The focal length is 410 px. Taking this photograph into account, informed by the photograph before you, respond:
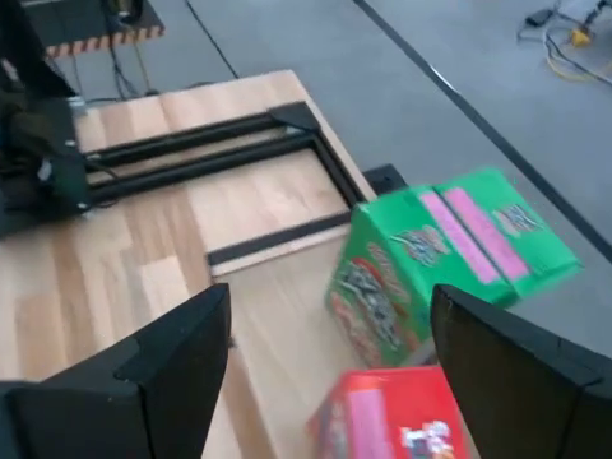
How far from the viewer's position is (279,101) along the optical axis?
647 millimetres

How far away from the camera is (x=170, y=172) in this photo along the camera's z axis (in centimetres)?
52.5

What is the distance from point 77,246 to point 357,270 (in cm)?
37.4

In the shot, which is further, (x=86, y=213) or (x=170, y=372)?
(x=86, y=213)

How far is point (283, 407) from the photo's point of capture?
10.38 inches

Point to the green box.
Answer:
[443, 276]

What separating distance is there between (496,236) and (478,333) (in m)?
0.138

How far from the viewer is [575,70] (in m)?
2.326

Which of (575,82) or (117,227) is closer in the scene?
(117,227)

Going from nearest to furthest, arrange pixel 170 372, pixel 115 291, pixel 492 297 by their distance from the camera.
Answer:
pixel 170 372
pixel 492 297
pixel 115 291

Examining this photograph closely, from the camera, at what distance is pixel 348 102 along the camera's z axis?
6.446 feet

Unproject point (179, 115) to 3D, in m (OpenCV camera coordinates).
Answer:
(-0.188, -0.169, 0.606)

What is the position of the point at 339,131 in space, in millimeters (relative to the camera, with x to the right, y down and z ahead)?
(148, -433, 1847)

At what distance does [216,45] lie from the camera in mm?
2092

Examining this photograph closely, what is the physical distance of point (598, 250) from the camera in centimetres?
164.0

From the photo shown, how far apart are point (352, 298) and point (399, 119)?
71.53 inches

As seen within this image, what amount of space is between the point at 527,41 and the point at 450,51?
522 mm

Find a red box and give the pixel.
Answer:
(392, 415)

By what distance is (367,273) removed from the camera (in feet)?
0.752
